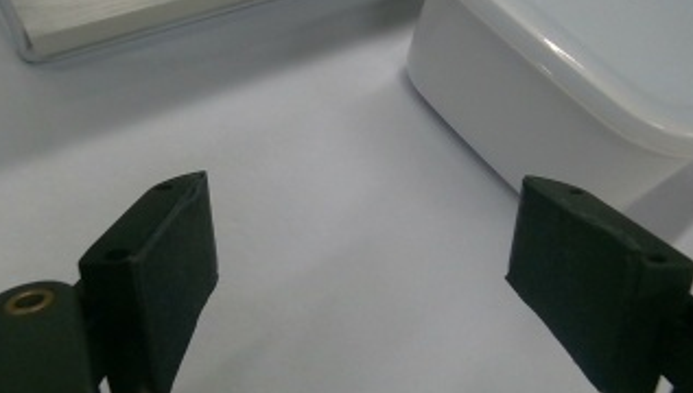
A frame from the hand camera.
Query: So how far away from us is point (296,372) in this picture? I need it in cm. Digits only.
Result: 14.3
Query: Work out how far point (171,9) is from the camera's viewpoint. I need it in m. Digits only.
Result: 0.208
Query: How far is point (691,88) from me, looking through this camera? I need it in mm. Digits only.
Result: 155
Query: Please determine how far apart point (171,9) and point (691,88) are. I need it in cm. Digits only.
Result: 20.0
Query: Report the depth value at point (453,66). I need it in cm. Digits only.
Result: 19.4
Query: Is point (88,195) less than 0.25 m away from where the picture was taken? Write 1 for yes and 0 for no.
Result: 1
